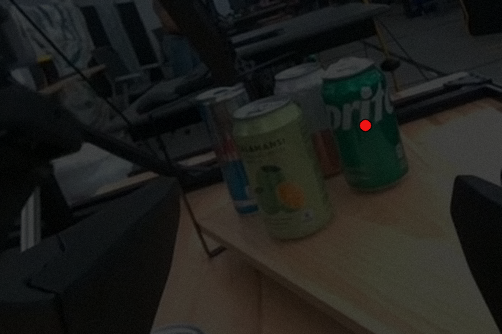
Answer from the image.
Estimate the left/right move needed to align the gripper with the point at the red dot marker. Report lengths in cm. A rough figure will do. right by 7
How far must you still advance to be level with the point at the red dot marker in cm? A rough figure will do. 32
